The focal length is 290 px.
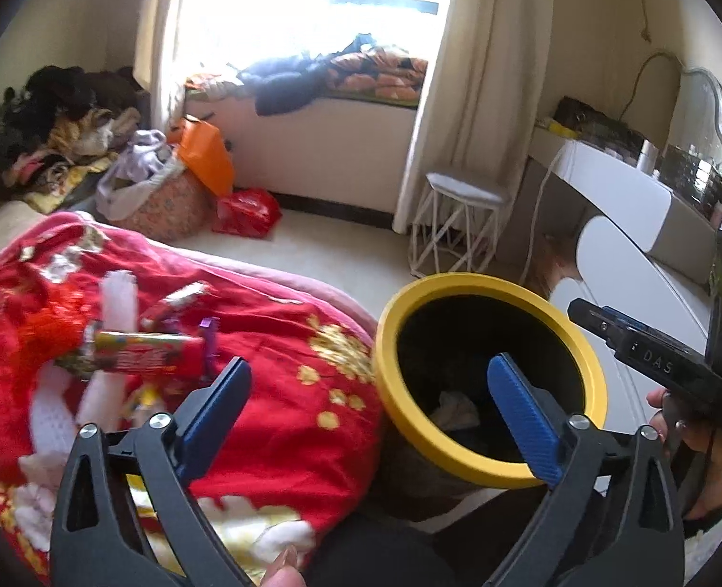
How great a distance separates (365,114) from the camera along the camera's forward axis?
119.7 cm

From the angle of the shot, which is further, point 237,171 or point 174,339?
point 237,171

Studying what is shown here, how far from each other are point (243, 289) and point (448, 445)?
0.26 meters

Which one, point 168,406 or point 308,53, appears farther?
point 308,53

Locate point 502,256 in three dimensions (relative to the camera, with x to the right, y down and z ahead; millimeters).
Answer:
(737, -189, 1400)

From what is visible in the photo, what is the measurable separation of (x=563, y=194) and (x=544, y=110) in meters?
0.41

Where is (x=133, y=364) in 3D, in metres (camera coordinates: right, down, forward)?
(-0.172, 0.056, 0.168)

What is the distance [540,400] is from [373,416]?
206 millimetres

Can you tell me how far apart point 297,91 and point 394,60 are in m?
0.48

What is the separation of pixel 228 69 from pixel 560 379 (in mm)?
2208

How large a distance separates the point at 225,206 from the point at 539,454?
1537mm

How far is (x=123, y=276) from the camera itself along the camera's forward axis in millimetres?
189

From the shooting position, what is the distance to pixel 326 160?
138.9cm

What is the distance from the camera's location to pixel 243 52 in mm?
1297

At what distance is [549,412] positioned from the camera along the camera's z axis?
0.07 meters

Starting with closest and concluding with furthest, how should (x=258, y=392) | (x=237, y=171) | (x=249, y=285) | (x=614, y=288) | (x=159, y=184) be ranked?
1. (x=258, y=392)
2. (x=249, y=285)
3. (x=614, y=288)
4. (x=159, y=184)
5. (x=237, y=171)

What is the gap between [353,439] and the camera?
22.5cm

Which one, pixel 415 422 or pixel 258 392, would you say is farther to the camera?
pixel 258 392

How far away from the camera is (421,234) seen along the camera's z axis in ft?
4.25

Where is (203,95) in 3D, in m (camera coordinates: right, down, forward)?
(-0.925, -1.131, 1.231)

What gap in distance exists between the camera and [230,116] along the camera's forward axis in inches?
51.10

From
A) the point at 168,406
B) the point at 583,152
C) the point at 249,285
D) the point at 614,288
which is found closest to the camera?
the point at 168,406

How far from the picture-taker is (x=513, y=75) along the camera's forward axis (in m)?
0.85
